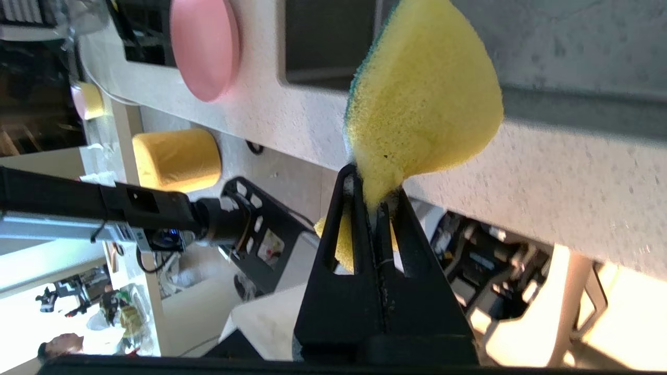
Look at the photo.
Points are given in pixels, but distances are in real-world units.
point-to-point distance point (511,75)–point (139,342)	1826 mm
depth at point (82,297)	3927 mm
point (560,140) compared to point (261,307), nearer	point (560,140)
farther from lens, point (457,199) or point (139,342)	point (139,342)
